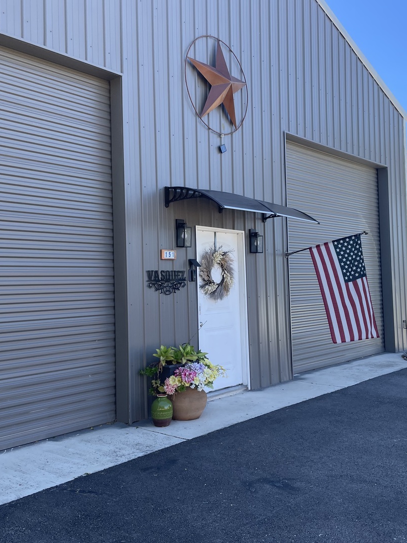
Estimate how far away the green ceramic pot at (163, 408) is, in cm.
492.6
